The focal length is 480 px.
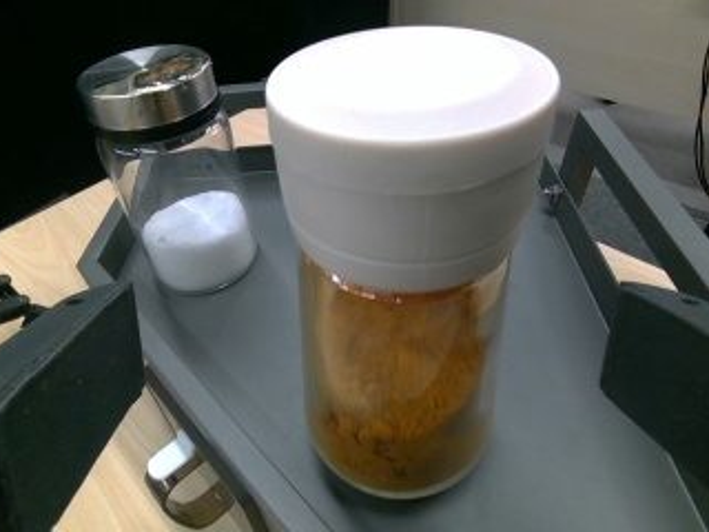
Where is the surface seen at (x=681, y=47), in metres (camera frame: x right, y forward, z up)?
(0.869, 1.325, 0.582)

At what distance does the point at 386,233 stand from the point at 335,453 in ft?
0.31

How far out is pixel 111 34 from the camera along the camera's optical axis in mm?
898

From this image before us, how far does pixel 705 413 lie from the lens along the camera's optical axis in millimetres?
76

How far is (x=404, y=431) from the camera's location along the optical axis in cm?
13.9

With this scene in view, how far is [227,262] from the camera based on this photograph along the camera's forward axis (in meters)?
0.24

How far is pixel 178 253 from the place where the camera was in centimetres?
22.9

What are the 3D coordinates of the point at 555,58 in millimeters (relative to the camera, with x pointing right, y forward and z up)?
(629, 1544, 652)

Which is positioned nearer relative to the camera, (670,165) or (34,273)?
(34,273)

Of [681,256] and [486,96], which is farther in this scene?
[681,256]

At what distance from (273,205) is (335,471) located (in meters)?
0.18

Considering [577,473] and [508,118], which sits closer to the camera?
[508,118]

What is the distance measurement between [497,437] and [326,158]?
14.4 cm

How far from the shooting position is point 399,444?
142mm

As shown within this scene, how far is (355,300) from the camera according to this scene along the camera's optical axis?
0.11 meters

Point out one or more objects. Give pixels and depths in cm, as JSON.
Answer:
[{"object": "salt shaker", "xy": [173, 167], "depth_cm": 20.0}, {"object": "spice jar", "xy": [406, 275], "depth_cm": 10.1}]

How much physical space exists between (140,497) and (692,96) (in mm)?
1643

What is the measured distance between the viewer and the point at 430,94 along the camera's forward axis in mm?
91
